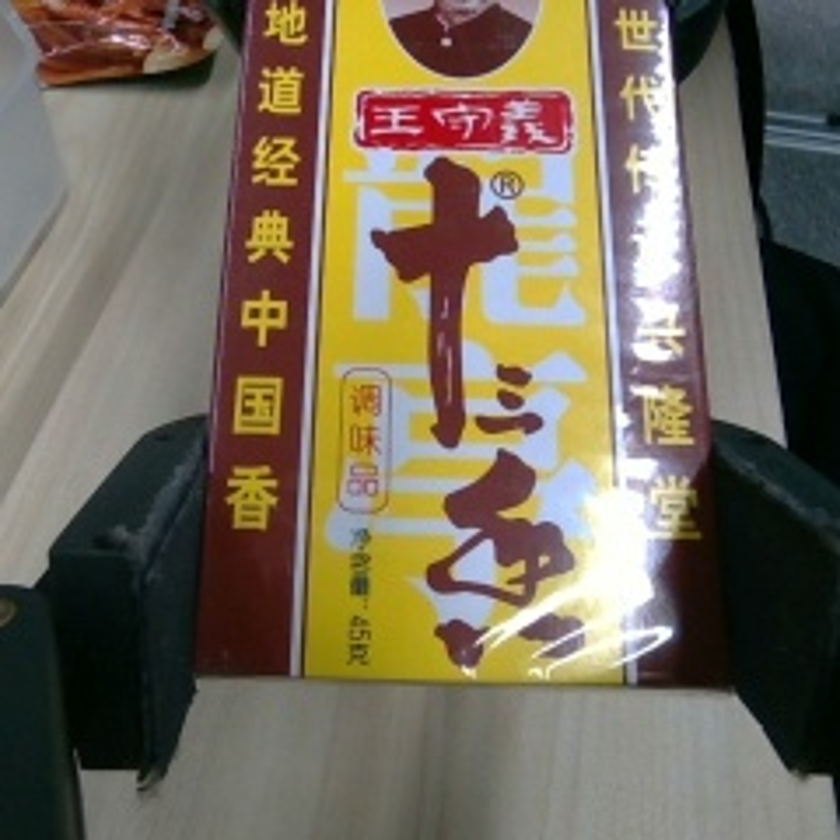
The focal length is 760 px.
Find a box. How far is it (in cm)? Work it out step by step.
Location: (460, 533)
Endpoints: (222, 343), (698, 343)
Size in the image = 698 - 222 = 476 px
Physical size: about 5.7 cm
Depth = focal length * physical size / size in the image = 760 * 5.7 / 476 = 9.1 cm
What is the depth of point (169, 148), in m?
0.264
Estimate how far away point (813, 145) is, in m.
1.143
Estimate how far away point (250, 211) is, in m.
0.097
